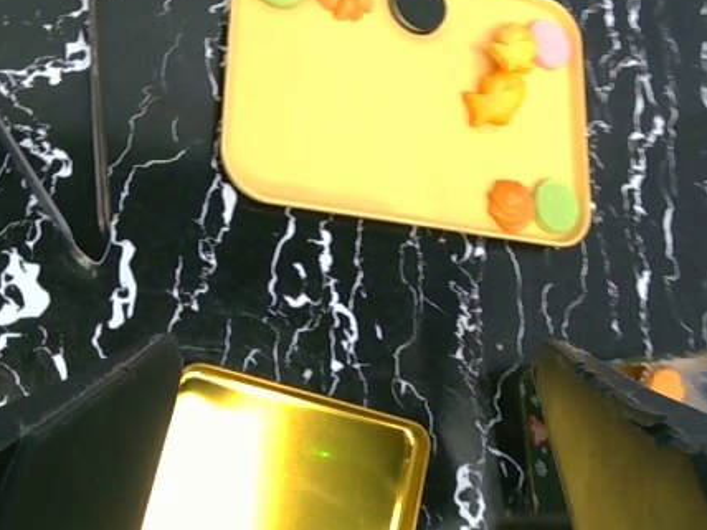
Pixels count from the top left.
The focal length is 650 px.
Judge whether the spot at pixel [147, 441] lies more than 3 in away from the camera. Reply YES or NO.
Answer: YES
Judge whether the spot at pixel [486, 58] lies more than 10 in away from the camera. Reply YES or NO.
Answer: YES
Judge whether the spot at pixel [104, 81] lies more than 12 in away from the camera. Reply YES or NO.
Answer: YES
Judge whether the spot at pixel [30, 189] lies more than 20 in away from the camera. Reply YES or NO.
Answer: NO
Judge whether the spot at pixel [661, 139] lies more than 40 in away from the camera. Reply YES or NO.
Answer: NO
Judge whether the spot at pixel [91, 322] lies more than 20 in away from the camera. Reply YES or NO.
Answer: NO
